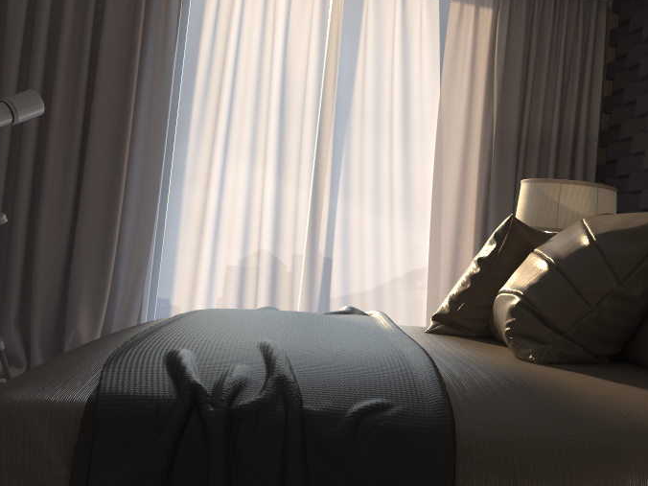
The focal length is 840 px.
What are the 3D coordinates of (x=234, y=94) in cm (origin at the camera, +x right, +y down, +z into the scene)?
(-46, -78, 454)

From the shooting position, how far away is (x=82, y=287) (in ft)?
13.9

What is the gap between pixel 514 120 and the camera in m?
4.74

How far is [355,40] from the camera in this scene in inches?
183

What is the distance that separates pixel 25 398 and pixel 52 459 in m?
0.12

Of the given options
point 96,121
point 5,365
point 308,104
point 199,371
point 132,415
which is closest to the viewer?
point 132,415

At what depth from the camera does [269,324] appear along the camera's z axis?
7.17 feet

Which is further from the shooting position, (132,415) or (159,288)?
(159,288)

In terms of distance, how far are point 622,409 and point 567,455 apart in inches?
8.3

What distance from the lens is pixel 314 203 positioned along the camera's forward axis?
15.2 feet

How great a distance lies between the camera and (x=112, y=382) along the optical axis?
140cm

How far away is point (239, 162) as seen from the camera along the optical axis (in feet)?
14.9

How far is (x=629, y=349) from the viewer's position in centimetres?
208

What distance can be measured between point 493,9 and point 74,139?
7.85 ft

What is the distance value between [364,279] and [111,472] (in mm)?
3448

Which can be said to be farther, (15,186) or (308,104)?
(308,104)

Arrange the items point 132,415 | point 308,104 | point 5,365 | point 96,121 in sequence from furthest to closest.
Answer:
1. point 308,104
2. point 96,121
3. point 5,365
4. point 132,415

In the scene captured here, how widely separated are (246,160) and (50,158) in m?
0.94

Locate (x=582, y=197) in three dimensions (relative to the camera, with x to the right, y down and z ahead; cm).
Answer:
(109, -19, 346)

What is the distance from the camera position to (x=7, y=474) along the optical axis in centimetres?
130

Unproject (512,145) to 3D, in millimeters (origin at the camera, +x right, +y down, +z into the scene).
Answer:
(1076, -561, 4734)

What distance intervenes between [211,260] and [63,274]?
0.72m

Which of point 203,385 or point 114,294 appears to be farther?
point 114,294
